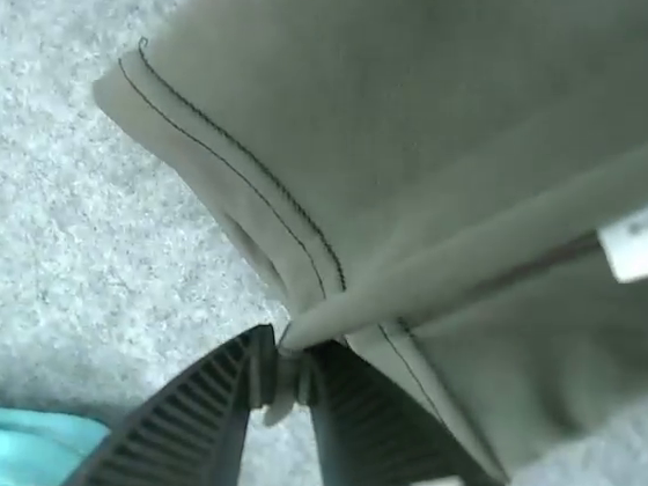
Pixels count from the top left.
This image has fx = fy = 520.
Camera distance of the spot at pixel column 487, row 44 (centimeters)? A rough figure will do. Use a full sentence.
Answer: The spot at pixel column 487, row 44 sits 13 cm from the camera.
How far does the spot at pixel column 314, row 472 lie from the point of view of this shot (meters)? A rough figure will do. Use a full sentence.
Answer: Relative to the camera, the spot at pixel column 314, row 472 sits at a depth of 0.18 m.
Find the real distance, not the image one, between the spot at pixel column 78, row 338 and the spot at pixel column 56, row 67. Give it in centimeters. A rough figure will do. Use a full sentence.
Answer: As the crow flies, the spot at pixel column 78, row 338 to the spot at pixel column 56, row 67 is 10 cm.
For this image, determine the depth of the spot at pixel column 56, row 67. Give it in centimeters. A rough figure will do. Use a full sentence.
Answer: The z-distance from the camera to the spot at pixel column 56, row 67 is 17 cm.
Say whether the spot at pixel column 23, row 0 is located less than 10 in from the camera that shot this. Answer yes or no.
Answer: yes
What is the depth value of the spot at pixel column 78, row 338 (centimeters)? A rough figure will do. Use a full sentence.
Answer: From where the picture was taken, the spot at pixel column 78, row 338 is about 19 cm away.
